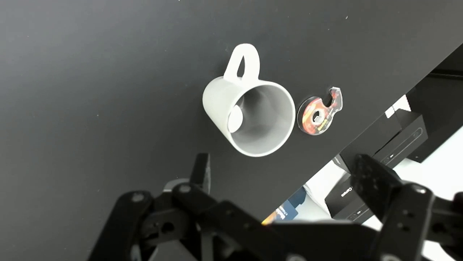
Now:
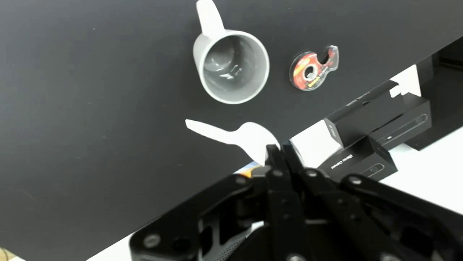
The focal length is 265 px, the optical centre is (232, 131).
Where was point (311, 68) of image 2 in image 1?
[317, 112]
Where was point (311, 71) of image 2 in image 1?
[317, 114]
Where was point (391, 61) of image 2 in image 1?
[389, 91]
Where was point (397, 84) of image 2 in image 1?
[391, 106]
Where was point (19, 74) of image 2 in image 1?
[19, 175]
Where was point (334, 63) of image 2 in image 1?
[338, 103]
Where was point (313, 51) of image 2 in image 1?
[317, 96]
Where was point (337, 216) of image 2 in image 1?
on the gripper
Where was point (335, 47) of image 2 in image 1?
[338, 88]
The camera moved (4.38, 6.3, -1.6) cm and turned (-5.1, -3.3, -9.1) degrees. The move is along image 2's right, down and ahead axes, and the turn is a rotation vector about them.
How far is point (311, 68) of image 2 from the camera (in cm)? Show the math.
Match in image 1: (317, 112)
Lens distortion: small
With the camera's turn undone = (317, 112) rotated by (5.1, 3.3, 9.1) degrees = (339, 103)
Shift in y = 103 - 68 = 35 px
Pixels from centre = 103 - 131 = -28 px
Depth = (focal length * move down - pixels from centre * move ahead) / shift = (265 * 6.3 - (-28) * (-1.6)) / 35 = (1669.5 - 44.8) / 35 = 1624.7 / 35 = 46.4 cm
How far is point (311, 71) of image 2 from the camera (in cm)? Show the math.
Match in image 1: (317, 114)
Lens distortion: small
With the camera's turn undone = (317, 114) rotated by (5.1, 3.3, 9.1) degrees = (338, 105)
Shift in y = 105 - 71 = 34 px
Pixels from centre = 105 - 131 = -26 px
Depth = (focal length * move down - pixels from centre * move ahead) / shift = (265 * 6.3 - (-26) * (-1.6)) / 34 = (1669.5 - 41.6) / 34 = 1627.9 / 34 = 47.9 cm
